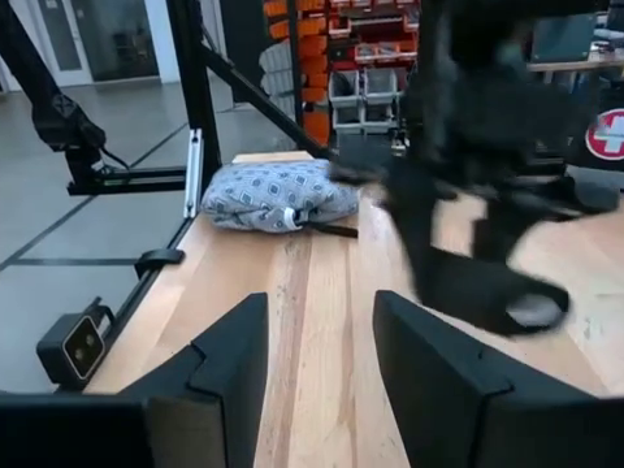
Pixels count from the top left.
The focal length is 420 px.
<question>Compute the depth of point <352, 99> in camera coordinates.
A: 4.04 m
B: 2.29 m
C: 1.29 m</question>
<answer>B</answer>
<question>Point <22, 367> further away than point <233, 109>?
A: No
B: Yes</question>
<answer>A</answer>
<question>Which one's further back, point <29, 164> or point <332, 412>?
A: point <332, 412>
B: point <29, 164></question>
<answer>B</answer>
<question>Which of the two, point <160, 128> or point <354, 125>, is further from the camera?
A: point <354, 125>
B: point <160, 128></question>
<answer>B</answer>
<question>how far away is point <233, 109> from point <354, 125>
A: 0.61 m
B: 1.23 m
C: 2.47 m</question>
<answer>C</answer>
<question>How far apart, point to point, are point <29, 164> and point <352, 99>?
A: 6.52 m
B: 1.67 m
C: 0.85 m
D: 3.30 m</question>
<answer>D</answer>
